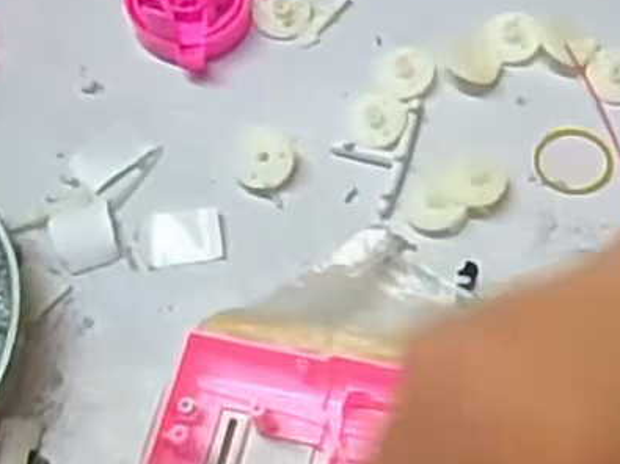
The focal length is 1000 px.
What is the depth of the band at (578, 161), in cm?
37.6
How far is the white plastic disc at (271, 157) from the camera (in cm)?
37.3
